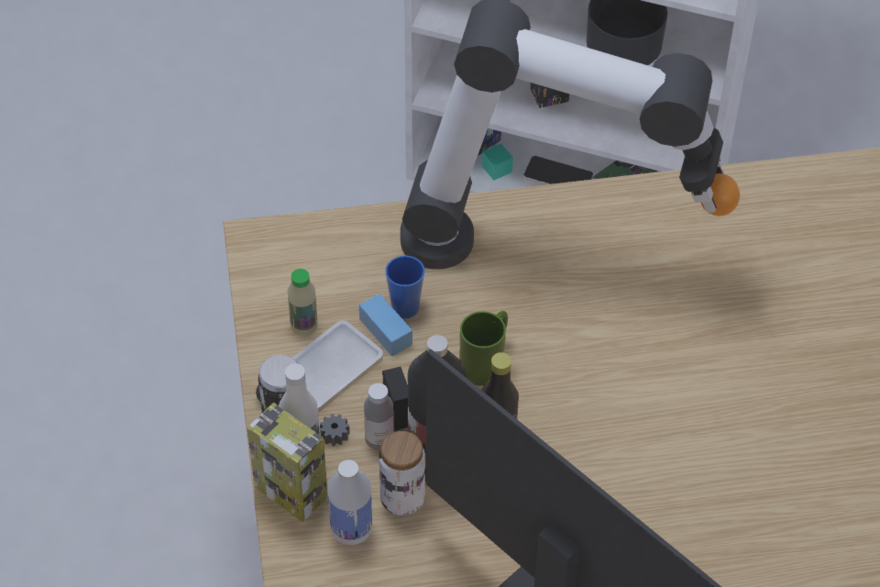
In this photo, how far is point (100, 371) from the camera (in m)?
4.252

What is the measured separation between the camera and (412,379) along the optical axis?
285.3cm

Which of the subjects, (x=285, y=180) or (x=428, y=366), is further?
(x=285, y=180)

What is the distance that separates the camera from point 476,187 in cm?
457.0

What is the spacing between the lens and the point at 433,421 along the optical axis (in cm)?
275.6

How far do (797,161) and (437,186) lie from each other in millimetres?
711

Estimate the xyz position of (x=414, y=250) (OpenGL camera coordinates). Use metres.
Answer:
(-0.043, 0.073, -3.271)

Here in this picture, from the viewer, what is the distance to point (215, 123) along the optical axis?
185.56 inches

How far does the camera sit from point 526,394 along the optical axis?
313.0cm

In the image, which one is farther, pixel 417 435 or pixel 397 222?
pixel 397 222

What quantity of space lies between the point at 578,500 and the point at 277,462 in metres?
0.547

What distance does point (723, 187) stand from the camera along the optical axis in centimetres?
303.7

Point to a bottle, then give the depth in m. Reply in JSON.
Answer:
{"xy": [302, 304], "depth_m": 3.132}

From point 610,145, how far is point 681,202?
3.128ft

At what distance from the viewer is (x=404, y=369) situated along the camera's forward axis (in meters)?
3.160

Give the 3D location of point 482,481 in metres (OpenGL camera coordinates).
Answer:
(0.061, -0.268, -2.748)

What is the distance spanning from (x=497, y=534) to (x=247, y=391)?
54.3 cm

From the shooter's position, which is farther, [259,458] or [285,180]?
[285,180]
